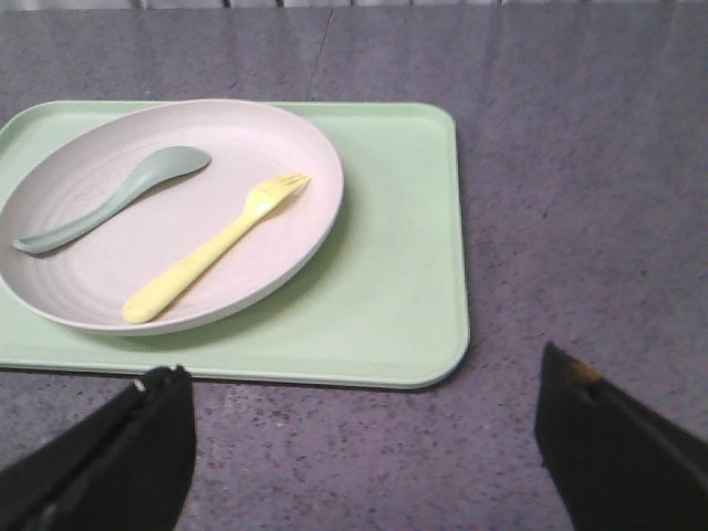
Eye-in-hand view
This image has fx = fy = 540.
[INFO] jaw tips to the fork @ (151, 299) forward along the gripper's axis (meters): 0.200
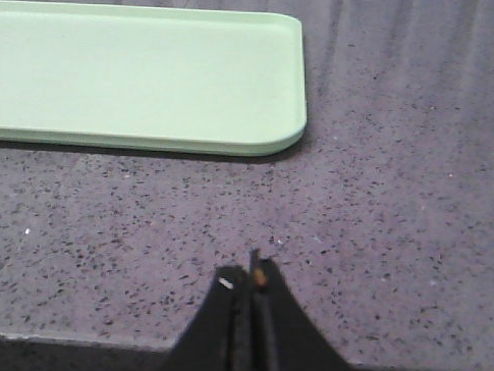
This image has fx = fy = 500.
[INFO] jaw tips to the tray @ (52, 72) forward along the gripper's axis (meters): 0.282
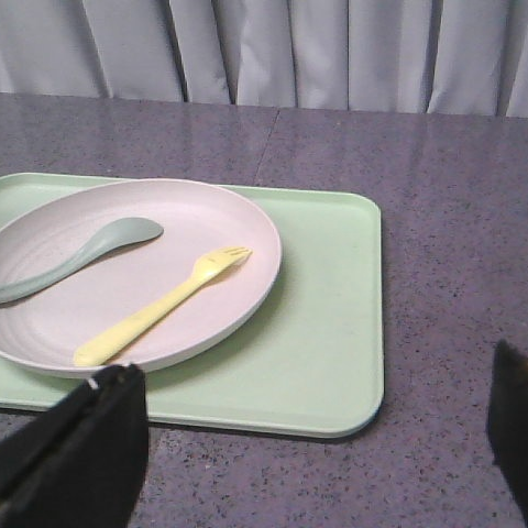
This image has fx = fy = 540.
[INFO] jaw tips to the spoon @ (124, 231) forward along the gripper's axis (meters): 0.327
